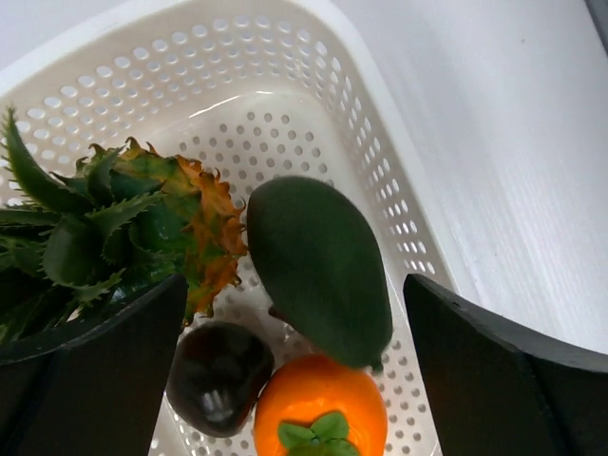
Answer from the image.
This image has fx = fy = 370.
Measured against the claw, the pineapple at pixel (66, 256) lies left.
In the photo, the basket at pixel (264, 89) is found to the left of the gripper.
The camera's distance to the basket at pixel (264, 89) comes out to 254mm.
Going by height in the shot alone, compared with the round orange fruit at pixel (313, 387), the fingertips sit higher.
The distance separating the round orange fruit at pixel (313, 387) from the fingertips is 86mm.
